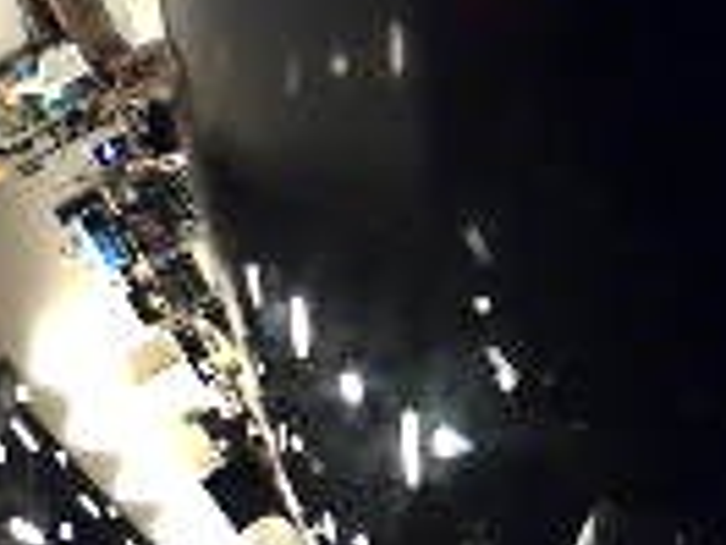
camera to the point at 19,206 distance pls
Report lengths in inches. 149.0 in
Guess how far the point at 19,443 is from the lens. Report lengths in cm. 380.3 cm
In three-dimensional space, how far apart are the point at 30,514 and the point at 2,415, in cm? 131.7 cm
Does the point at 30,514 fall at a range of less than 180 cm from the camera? nope
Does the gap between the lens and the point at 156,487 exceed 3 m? yep
